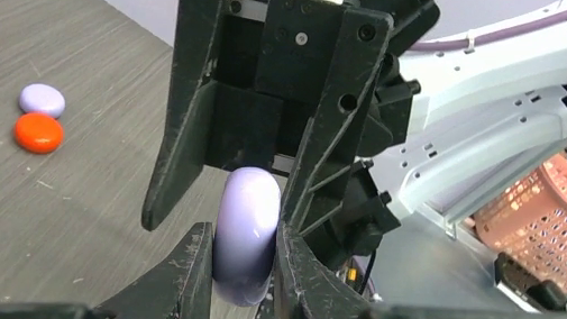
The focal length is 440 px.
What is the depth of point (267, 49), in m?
0.220
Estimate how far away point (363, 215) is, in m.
0.478
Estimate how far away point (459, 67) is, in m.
0.349
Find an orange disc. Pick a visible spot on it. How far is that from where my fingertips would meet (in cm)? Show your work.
Where the fingertips would meet: pixel (238, 233), depth ≈ 14.9 cm
Orange disc: pixel (38, 133), depth ≈ 47.0 cm
Ahead = object depth − fingertip depth = 47.0 − 14.9 = 32.1 cm
Right of the fingertips ≈ -21.9 cm
Down from the fingertips ≈ -7.0 cm
Total distance = √(ahead² + right² + down²) = √(32.1² + (-21.9)² + (-7.0)²) = 39.5 cm
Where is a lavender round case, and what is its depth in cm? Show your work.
Location: (248, 217)
Opposite edges: (236, 305), (254, 168)
Apparent span = √((254 − 236)² + (305 − 168)²) = 138 px
True span ≈ 4.6 cm
Distance from the camera = focal length × true span / apparent span = 440 × 4.6 / 138 = 14.7 cm
